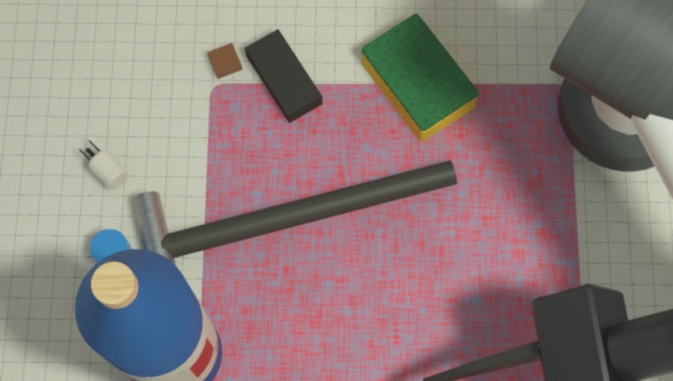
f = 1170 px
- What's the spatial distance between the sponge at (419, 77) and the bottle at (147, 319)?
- 0.424 metres
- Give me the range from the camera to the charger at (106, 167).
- 1.129 metres
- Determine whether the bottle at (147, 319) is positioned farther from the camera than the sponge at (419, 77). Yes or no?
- No
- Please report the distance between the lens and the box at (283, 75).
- 1.163 metres
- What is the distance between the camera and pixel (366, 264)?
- 1.130 metres
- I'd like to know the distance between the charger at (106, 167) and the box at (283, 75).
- 0.196 metres
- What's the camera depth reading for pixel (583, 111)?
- 1.137 metres
